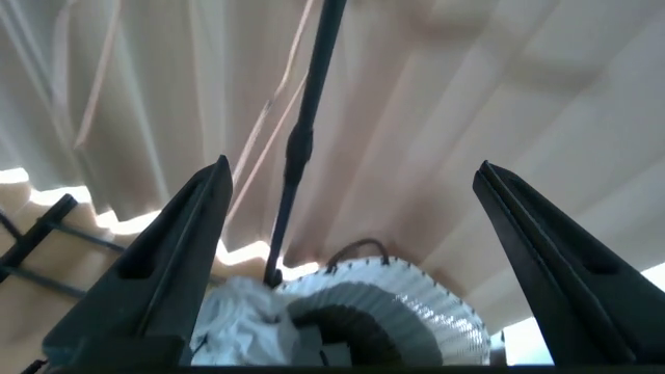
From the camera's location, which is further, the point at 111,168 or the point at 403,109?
the point at 111,168

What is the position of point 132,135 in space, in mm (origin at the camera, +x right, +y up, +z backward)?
(-458, 121, -771)

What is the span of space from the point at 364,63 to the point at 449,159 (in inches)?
11.52

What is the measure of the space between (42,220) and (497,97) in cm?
126.9

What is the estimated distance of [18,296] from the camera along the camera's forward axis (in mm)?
895

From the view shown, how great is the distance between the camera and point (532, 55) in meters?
0.512

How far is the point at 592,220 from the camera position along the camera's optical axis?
70.6cm

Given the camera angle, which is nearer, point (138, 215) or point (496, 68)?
point (496, 68)

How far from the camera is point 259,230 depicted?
104.4 centimetres

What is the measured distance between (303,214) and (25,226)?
33.11 inches

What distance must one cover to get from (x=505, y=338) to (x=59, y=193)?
1450mm

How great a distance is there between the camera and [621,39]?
47.6cm

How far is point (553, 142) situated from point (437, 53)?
0.312 m

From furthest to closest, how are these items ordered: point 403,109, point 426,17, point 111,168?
point 111,168 > point 403,109 > point 426,17

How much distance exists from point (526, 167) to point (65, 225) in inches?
50.06

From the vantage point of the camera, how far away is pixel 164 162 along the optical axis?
835mm

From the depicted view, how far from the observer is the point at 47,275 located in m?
0.937

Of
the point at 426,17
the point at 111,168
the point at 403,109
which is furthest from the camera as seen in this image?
the point at 111,168

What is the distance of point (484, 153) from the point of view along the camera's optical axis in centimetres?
68.4

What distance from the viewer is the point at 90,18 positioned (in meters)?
0.549

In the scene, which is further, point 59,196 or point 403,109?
point 59,196

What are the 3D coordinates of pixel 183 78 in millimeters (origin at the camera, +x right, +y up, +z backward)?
(-268, 200, -608)

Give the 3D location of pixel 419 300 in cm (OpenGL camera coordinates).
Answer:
(21.5, -27.4, -81.5)
